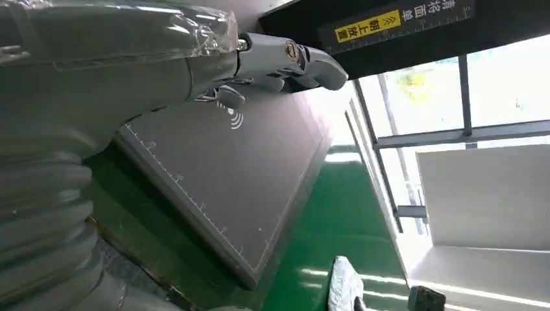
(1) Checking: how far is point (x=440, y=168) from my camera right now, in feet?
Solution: 8.5 ft
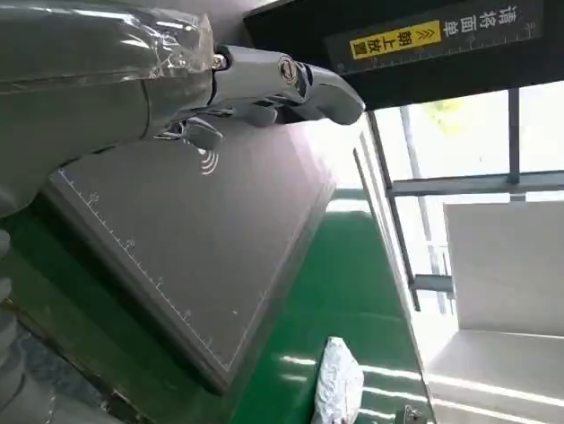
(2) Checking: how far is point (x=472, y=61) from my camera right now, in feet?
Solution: 1.2 ft
